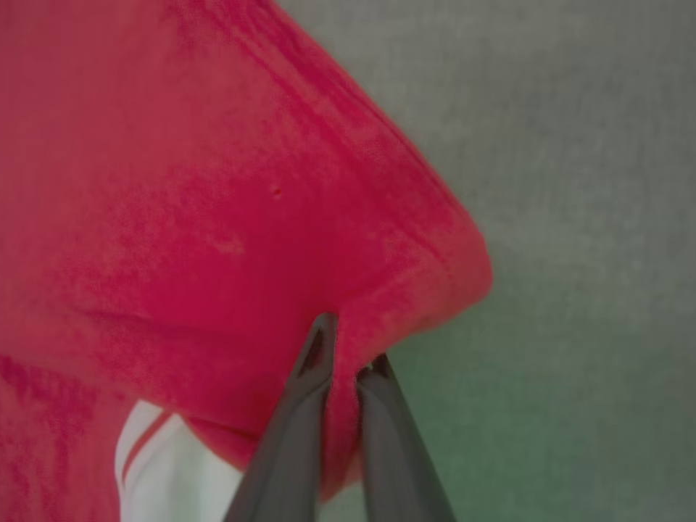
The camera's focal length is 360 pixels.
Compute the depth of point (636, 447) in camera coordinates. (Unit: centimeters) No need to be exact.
Around 12 cm.
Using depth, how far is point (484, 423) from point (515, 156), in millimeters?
roughly 96 mm
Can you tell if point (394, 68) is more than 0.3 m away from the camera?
no
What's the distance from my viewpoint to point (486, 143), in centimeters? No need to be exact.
It's roughly 14 cm from the lens.
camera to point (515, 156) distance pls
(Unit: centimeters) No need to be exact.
About 13 cm from the camera.
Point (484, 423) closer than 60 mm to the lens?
no
